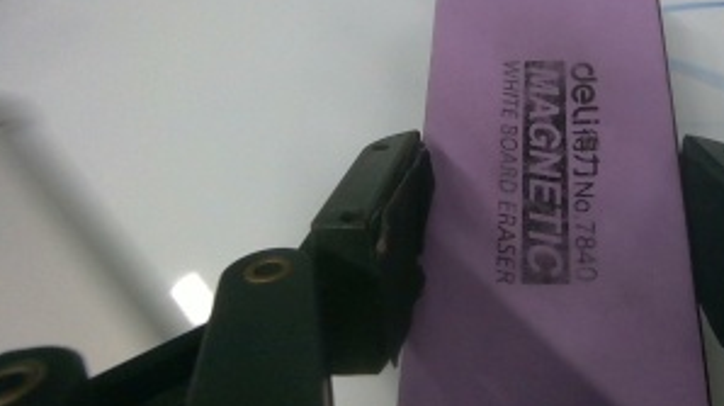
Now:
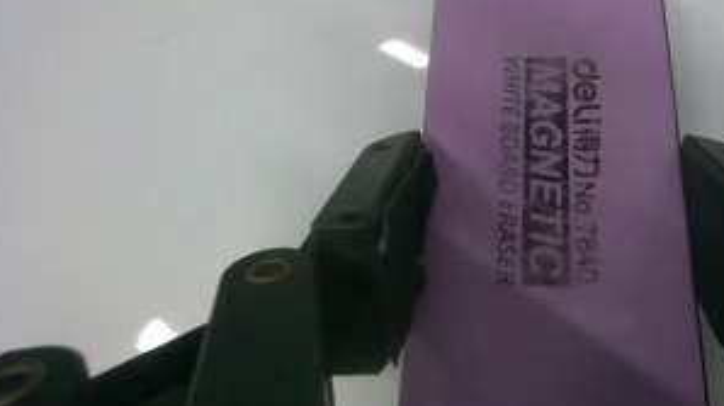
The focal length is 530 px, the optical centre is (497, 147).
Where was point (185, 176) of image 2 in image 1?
[350, 53]
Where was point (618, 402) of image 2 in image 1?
moved
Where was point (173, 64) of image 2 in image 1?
out of view
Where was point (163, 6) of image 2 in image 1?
out of view
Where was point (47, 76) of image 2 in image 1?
out of view
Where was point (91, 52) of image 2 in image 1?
out of view
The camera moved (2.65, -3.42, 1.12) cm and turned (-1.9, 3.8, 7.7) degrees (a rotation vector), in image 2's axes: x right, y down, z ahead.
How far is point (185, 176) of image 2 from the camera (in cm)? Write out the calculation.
In image 1: (350, 53)
Lens distortion: small
Corrected for the turn = (350, 53) rotated by (1.9, -3.8, -7.7) degrees = (298, 56)
Shift in y = 56 - 176 = -120 px
Pixels from centre = 56 - 147 = -91 px
Depth = (focal length * move down - pixels from centre * move ahead) / shift = (530 * (-3.42) - (-91) * 1.12) / (-120) = (-1812.6 - (-101.92)) / (-120) = -1710.68 / (-120) = 14.3 cm
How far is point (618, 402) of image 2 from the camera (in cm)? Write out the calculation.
In image 1: it moved, so can't triangulate
Depth by eye ~ 7.7 cm
